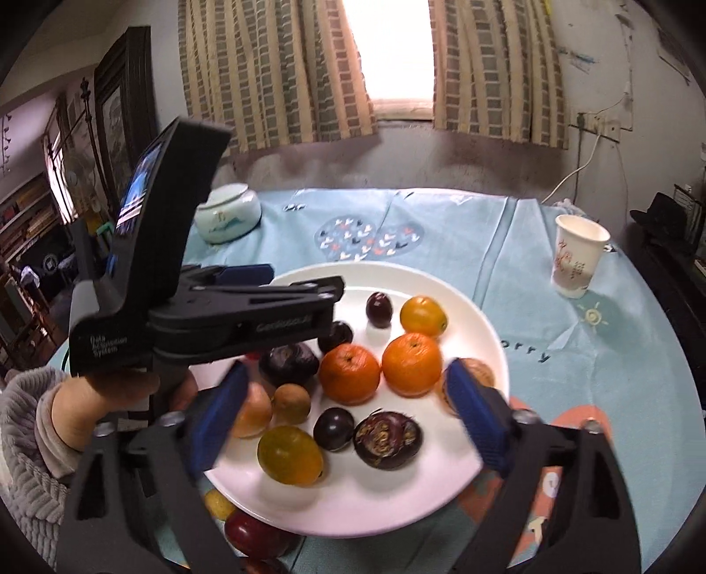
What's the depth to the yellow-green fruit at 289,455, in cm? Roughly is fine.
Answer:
I'd say 13 centimetres.
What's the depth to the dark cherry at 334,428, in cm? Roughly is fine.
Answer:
I'd say 15 centimetres.
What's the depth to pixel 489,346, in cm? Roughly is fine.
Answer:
I'd say 19 centimetres.
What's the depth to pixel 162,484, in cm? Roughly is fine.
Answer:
I'd say 4 centimetres.
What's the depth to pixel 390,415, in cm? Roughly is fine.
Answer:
I'd say 16 centimetres.
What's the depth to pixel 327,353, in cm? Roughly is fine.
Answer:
I'd say 21 centimetres.
